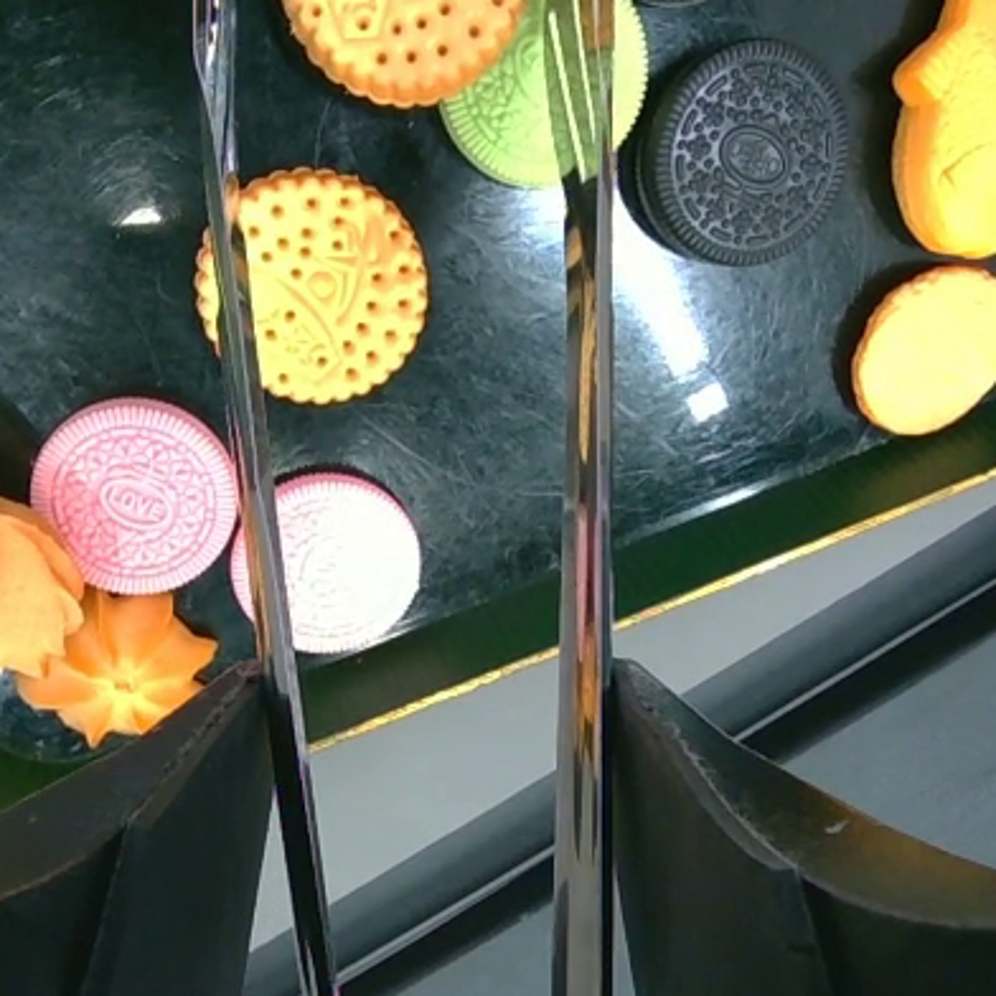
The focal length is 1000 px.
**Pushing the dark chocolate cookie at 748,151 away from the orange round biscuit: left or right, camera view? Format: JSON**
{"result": "right"}

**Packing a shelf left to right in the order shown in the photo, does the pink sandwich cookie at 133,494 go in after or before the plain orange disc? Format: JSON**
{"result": "before"}

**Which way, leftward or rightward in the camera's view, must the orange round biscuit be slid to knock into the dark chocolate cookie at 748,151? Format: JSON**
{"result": "rightward"}

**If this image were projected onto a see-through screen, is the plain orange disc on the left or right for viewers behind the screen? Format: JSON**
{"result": "left"}

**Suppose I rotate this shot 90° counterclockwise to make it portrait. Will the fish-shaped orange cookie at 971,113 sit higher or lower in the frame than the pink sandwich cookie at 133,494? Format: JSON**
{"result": "higher"}

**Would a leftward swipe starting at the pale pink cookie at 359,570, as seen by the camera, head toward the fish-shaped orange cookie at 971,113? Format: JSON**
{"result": "no"}

